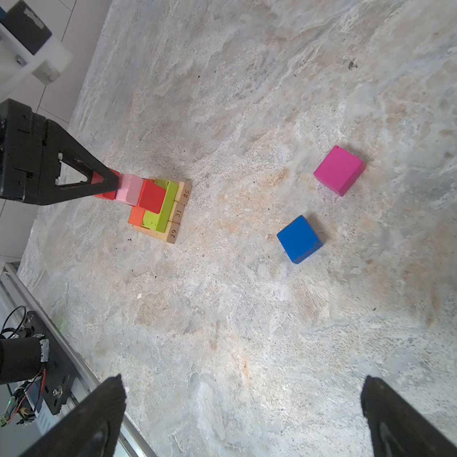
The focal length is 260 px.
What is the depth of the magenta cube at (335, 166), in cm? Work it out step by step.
Real size ≈ 3.2 cm
Edges: (324, 158), (354, 181)
Size in the image = √((354 − 324)² + (181 − 158)²) = 38 px
Depth = focal length × real size / size in the image = 260 × 3.2 / 38 = 21.9 cm
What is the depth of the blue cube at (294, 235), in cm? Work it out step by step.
Real size ≈ 3.1 cm
Edges: (287, 225), (309, 254)
Size in the image = √((309 − 287)² + (254 − 225)²) = 36 px
Depth = focal length × real size / size in the image = 260 × 3.1 / 36 = 22.4 cm
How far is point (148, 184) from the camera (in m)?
0.29
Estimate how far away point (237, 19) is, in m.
0.34
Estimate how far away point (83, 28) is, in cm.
58.7
